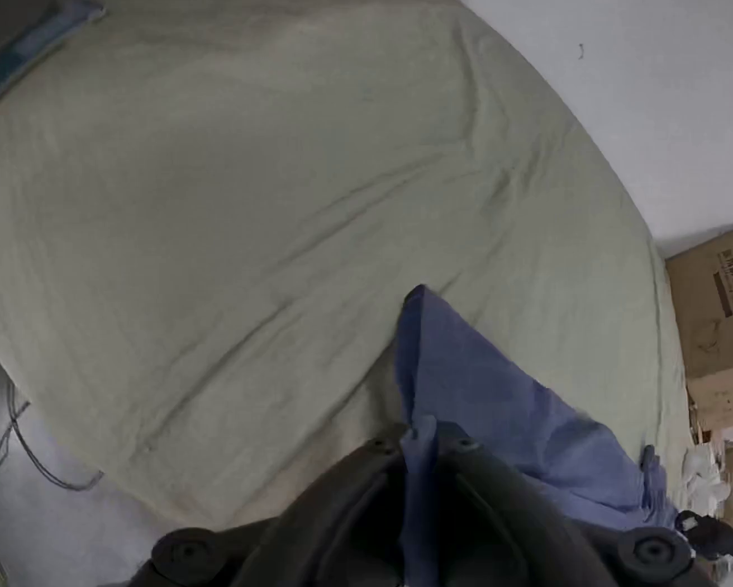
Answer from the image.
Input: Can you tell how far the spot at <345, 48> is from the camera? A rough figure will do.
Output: Approximately 26 centimeters
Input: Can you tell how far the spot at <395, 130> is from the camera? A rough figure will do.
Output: Approximately 25 centimeters
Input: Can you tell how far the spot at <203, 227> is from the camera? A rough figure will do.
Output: Approximately 16 centimeters
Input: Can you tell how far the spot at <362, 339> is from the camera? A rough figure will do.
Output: Approximately 17 centimeters
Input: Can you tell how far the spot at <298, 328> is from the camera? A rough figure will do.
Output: Approximately 16 centimeters
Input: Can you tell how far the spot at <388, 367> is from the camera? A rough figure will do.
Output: Approximately 17 centimeters
